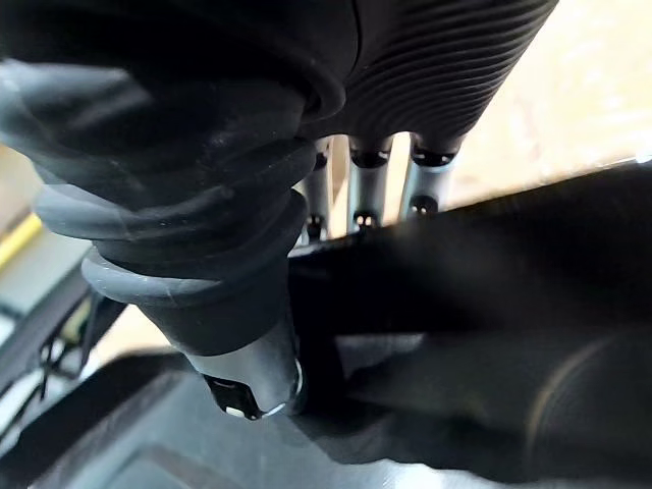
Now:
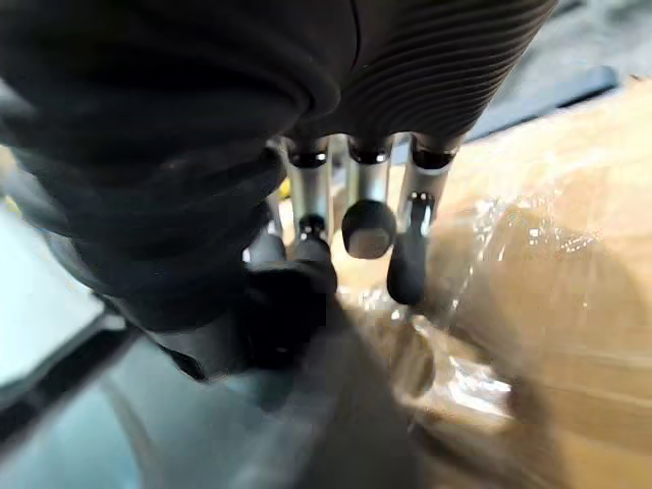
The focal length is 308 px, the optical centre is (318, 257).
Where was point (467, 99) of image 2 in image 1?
on the gripper
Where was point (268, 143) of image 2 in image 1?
on the gripper
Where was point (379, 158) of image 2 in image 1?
on the gripper
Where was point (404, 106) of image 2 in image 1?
on the gripper
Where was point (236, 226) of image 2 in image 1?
on the gripper
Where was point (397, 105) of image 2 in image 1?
on the gripper
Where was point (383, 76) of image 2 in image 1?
on the gripper
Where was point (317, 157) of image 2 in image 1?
on the gripper
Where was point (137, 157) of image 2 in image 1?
on the gripper
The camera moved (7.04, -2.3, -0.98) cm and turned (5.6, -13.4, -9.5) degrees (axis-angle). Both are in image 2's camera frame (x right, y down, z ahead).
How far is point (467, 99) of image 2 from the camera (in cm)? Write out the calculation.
In image 1: it moves with the camera, so can't triangulate
Depth by eye ≈ 7.8 cm
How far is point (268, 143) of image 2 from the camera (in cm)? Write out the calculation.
In image 1: it moves with the camera, so can't triangulate
Depth by eye ≈ 6.5 cm
